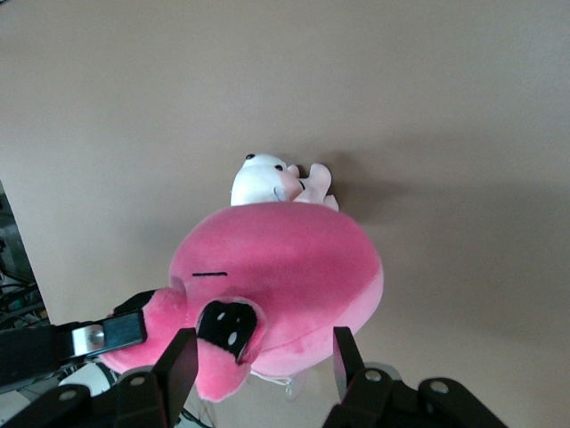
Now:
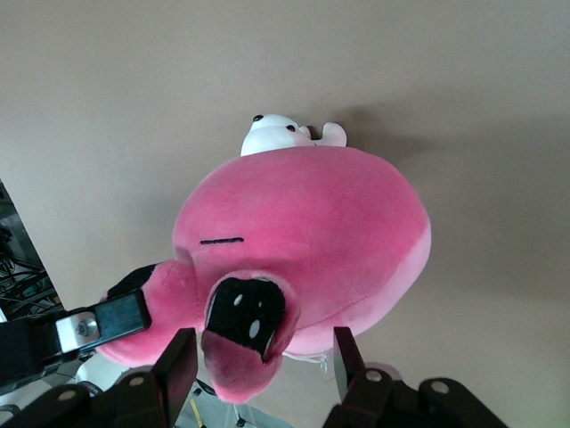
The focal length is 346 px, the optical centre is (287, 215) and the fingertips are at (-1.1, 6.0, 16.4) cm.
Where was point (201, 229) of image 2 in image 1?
[194, 264]
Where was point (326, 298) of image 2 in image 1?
[289, 325]
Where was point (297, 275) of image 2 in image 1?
[267, 303]
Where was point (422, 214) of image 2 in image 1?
[375, 262]
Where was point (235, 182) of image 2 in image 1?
[224, 227]
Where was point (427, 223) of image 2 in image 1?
[378, 269]
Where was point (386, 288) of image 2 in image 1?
[339, 321]
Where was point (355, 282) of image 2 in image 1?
[314, 313]
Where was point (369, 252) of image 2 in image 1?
[326, 290]
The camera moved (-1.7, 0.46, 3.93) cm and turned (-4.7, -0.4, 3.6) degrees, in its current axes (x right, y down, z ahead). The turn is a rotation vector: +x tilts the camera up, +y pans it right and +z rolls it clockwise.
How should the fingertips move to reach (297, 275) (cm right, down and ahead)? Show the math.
In image 1: (267, 303)
Lens distortion: small
With the camera's turn undone = (267, 303) rotated by (4.7, 0.4, -3.6) degrees = (274, 274)
Disparity in x = 274 - 297 = -23 px
Pixels from centre = 274 - 287 = -13 px
Depth = (focal length * move right - pixels from centre * move ahead) / disparity = (346 * (-1.7) - (-13) * 3.93) / (-23) = (-588.2 - (-51.09)) / (-23) = -537.11 / (-23) = 23.4 cm
Right of the camera = (x - centre x) * depth / focal length = (297 - 287) * 23.4 / 346 = 0.7 cm
Down from the camera = (y - centre y) * depth / focal length = (275 - 215) * 23.4 / 346 = 4.1 cm
From the fingertips = (right, down, depth) - fingertips = (0.7, 4.1, 23.4) - (-1.1, 6.0, 16.4) = (1.8, -1.9, 7.0) cm
Would closing now pinch that exact spot? no
